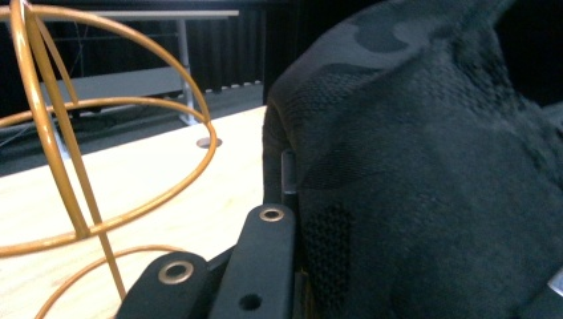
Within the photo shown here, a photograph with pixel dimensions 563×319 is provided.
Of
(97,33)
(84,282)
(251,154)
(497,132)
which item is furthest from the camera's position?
(97,33)

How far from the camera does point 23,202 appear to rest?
15.12 inches

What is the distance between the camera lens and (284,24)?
1.379 m

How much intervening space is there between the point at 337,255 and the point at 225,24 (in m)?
2.509

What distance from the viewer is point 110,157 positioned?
491mm

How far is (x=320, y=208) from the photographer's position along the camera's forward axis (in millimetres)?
73

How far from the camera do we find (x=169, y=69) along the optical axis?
1.736 metres

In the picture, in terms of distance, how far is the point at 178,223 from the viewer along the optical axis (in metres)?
0.371

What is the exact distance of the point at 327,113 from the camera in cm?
7.5

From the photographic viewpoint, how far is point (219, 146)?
1.790ft

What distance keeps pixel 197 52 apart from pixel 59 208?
2111mm

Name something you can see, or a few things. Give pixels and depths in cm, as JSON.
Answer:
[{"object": "dark knit cloth", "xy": [424, 185], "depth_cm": 6.1}]

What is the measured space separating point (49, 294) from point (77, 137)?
69.52 inches

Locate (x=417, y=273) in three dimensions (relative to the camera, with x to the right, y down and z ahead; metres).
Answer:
(0.027, 0.022, 0.056)

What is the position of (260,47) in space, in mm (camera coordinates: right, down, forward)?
(-186, -1012, 2586)

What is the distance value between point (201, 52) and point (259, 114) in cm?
183.9

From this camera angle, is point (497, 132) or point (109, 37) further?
point (109, 37)

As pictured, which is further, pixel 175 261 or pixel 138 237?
pixel 138 237
